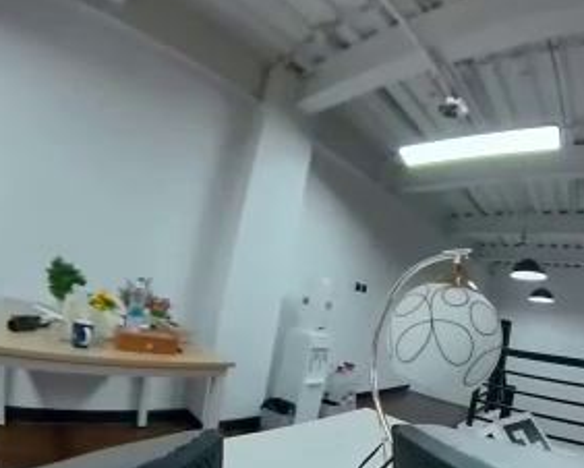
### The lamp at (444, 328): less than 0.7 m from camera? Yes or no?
Yes

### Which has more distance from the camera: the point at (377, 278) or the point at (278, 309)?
The point at (377, 278)

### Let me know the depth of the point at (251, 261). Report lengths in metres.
Roughly 2.34 m

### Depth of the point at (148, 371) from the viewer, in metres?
Roughly 1.06 m

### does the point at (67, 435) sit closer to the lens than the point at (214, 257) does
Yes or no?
Yes

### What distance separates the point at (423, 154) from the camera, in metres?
Roughly 2.46 m

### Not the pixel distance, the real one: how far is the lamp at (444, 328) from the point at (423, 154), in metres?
Roughly 2.49 m

